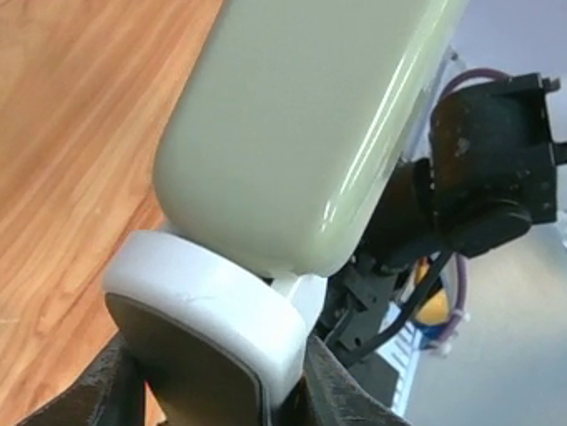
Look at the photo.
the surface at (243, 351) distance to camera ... 0.09 metres
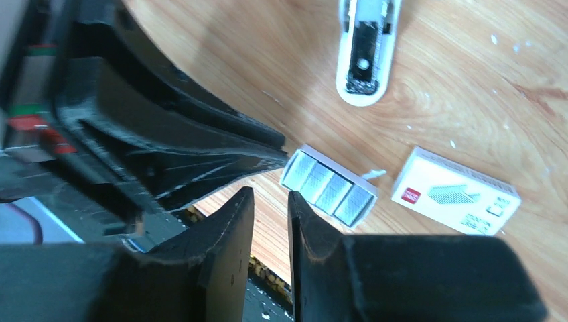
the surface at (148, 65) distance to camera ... 0.12 metres
